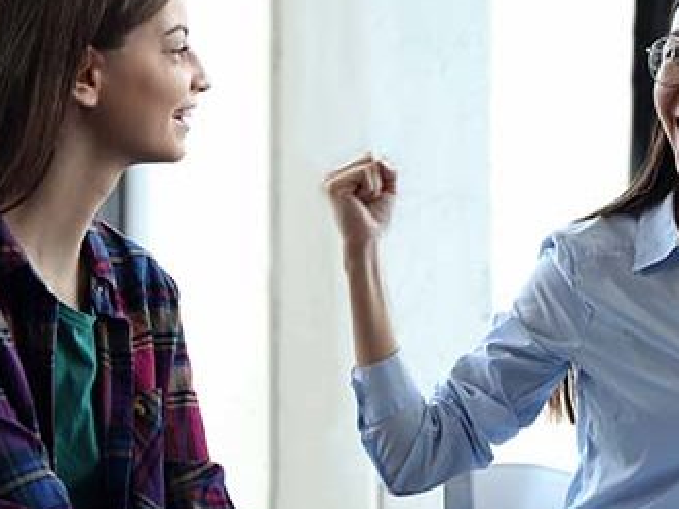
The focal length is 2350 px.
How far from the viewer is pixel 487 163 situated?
155 inches

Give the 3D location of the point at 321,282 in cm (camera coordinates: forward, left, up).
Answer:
(415, 3, -5)

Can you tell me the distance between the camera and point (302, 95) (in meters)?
4.21

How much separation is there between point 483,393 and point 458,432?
0.05 meters

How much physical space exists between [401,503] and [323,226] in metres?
0.51

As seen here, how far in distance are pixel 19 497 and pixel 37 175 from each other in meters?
0.35

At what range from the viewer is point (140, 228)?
434 centimetres

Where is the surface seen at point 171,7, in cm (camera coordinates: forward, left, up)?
(224, 15, 23)

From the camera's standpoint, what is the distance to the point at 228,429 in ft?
13.8

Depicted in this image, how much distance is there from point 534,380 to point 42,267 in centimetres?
64

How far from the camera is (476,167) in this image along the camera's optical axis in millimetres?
3949

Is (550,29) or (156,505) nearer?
(156,505)

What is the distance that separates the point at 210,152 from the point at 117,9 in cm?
201

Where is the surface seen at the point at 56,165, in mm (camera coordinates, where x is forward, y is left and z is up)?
(2183, 252, 79)

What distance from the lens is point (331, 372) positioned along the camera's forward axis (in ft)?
13.5

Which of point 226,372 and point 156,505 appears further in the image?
point 226,372

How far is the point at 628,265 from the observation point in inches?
101

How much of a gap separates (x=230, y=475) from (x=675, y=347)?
1.78m

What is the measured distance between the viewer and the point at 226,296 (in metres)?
4.20

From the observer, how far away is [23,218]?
7.09 feet
